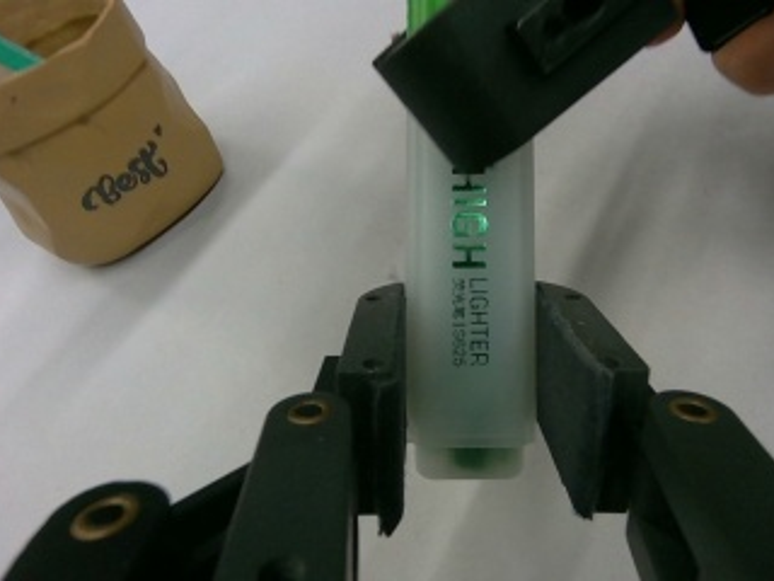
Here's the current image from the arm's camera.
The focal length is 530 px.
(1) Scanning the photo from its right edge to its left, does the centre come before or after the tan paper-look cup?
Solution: before
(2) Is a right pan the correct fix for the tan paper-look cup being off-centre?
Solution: no
